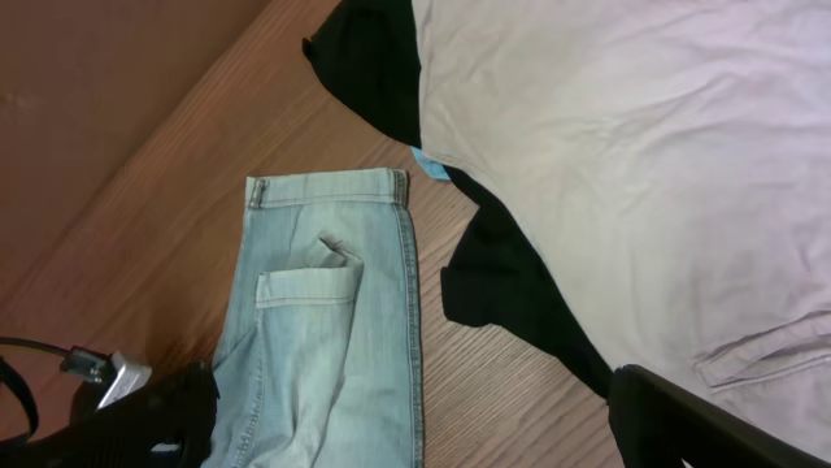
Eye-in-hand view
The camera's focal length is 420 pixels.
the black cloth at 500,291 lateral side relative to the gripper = right
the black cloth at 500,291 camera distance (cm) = 34.6
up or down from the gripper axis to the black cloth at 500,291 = down
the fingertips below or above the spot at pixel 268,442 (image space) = above
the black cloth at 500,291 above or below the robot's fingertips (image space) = above
